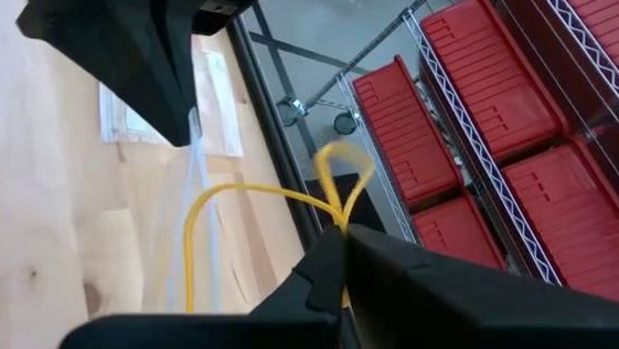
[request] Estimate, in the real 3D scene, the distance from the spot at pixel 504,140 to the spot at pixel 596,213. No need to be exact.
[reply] 29 cm.
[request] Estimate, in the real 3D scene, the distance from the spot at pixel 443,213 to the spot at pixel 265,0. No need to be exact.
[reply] 162 cm.
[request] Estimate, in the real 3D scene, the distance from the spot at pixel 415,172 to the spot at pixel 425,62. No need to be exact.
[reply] 37 cm.
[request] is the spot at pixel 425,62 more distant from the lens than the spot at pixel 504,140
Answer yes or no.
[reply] Yes.
